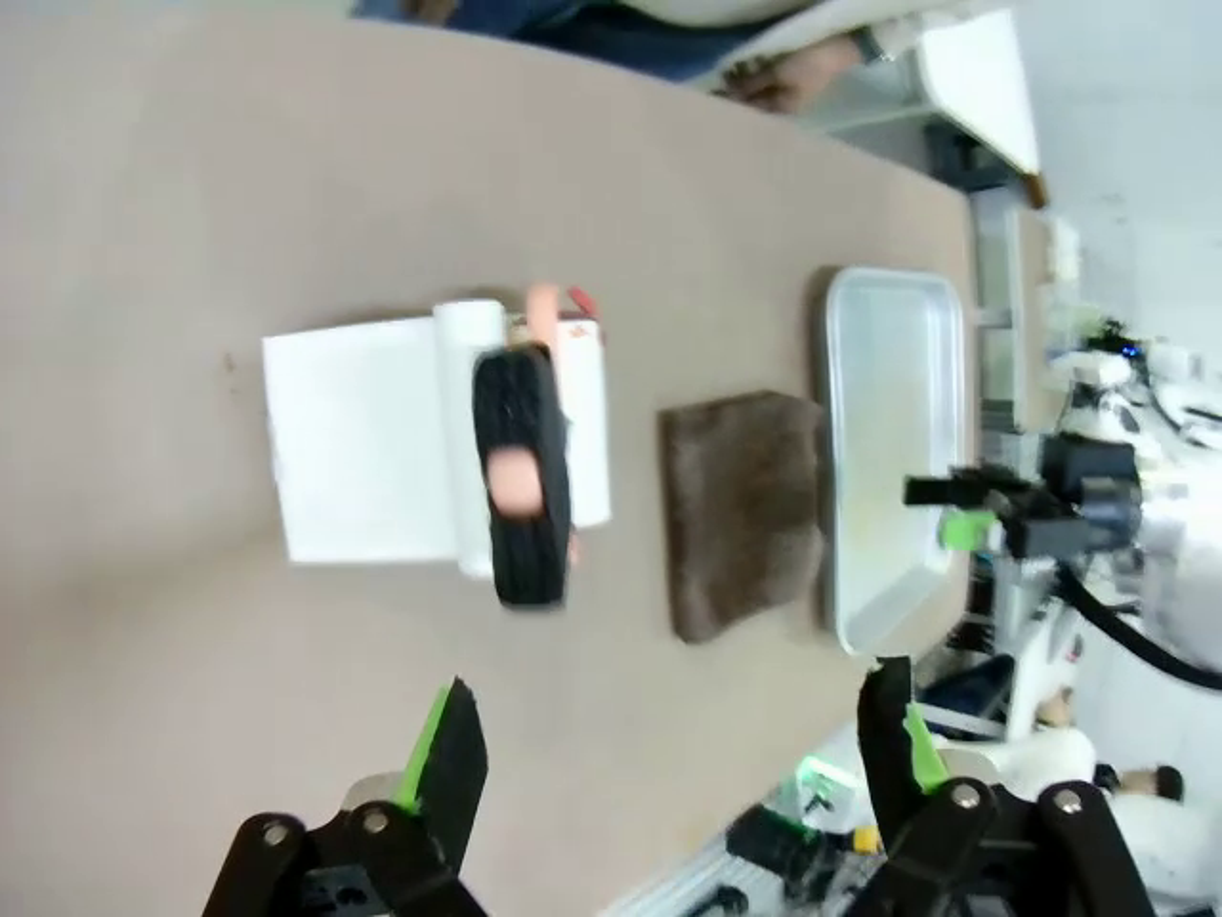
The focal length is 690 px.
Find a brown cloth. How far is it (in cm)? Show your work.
Pixel: (739, 476)
Endpoints: (738, 395), (751, 614)
Size in pixels = sqrt((751 - 738)**2 + (614 - 395)**2) = 219 px
Real size ~ 16.5 cm
Depth = focal length * real size / size in pixels = 690 * 16.5 / 219 = 52.0 cm
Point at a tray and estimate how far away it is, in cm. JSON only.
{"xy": [892, 333], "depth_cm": 66.9}
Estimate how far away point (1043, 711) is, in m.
2.037
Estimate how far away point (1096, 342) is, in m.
1.641
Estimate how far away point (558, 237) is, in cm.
38.2
